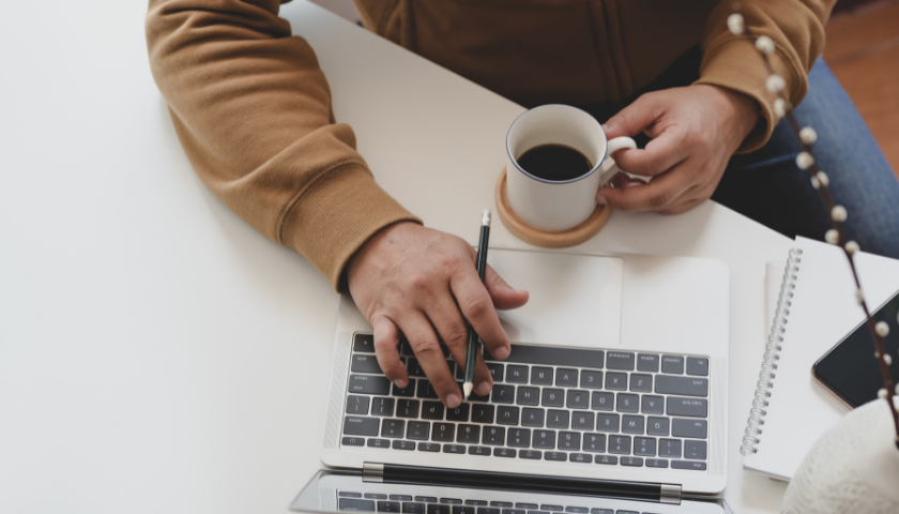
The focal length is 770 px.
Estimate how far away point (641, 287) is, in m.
0.607
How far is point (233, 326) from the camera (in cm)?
61.8
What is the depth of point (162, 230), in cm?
64.8
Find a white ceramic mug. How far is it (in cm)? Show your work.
Pixel: (559, 194)
Edge pixels: (539, 229), (575, 107)
Size in pixels = sqrt((575 - 539)^2 + (229 - 107)^2) = 127 px
Physical size ≈ 9.5 cm
Depth = focal length * physical size / size in pixels = 770 * 9.5 / 127 = 57.6 cm
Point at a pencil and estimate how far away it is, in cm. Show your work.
Pixel: (480, 273)
Edge pixels: (467, 397), (486, 209)
Size in pixels = sqrt((486 - 467)^2 + (397 - 209)^2) = 189 px
Physical size ≈ 14.6 cm
Depth = focal length * physical size / size in pixels = 770 * 14.6 / 189 = 59.5 cm
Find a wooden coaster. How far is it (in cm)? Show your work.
Pixel: (545, 236)
Edge pixels: (500, 213), (598, 232)
Size in pixels = sqrt((598 - 500)^2 + (232 - 213)^2) = 100 px
Physical size ≈ 8.1 cm
Depth = focal length * physical size / size in pixels = 770 * 8.1 / 100 = 62.4 cm
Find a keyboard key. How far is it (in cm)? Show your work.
Pixel: (554, 357)
Edge pixels: (485, 354), (603, 359)
Size in pixels = sqrt((603 - 485)^2 + (359 - 354)^2) = 118 px
Physical size ≈ 9.0 cm
Depth = focal length * physical size / size in pixels = 770 * 9.0 / 118 = 58.7 cm
